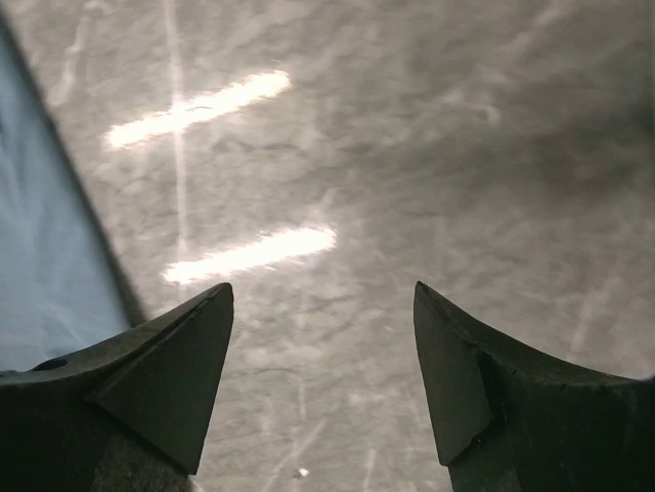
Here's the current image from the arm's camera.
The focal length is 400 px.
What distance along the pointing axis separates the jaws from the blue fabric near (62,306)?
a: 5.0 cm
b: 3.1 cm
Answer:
a
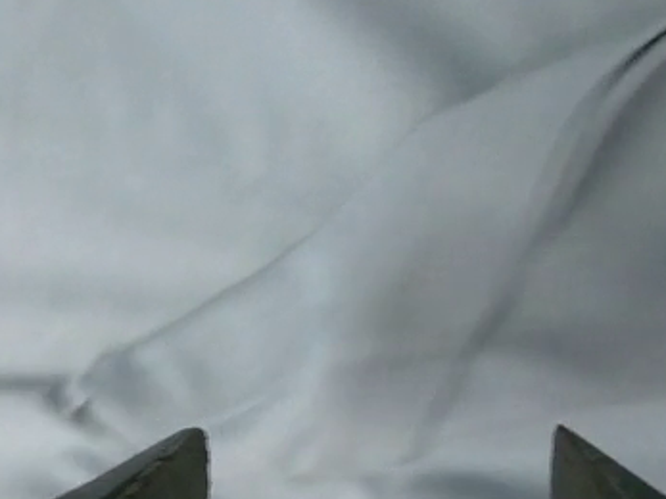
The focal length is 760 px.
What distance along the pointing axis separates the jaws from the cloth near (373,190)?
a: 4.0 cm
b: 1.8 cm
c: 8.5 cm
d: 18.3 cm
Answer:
c
